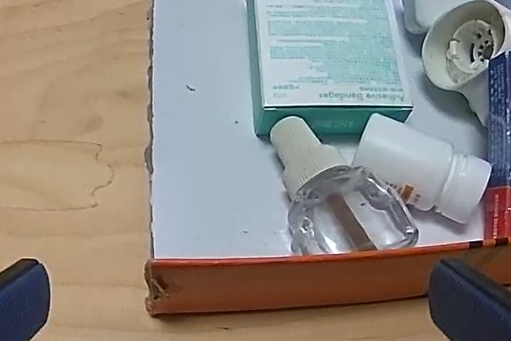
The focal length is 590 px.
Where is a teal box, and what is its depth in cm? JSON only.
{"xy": [324, 44], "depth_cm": 26.8}
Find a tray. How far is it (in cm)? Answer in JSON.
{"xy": [219, 202], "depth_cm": 25.4}
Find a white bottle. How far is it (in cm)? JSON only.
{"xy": [422, 165], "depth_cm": 23.8}
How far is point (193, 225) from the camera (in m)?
0.24
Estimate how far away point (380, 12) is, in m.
0.28
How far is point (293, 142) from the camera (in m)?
0.25
